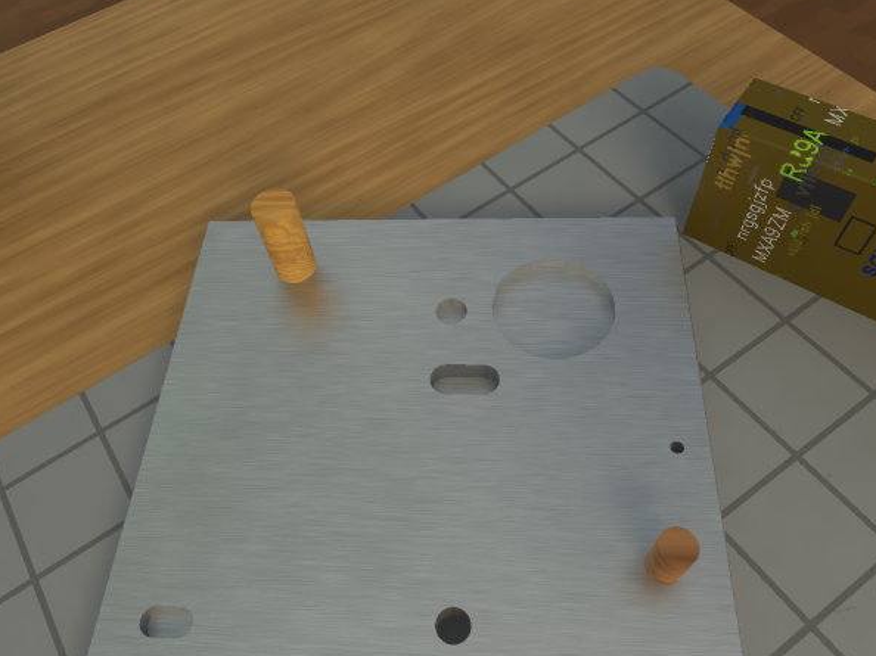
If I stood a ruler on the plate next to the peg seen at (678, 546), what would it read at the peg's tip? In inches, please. 1
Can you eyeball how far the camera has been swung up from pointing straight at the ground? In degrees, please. 33
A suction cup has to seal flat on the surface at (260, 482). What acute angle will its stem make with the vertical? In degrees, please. 0
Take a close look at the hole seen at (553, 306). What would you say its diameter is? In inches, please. 2
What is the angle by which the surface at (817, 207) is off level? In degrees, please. 90
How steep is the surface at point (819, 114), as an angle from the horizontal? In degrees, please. 0
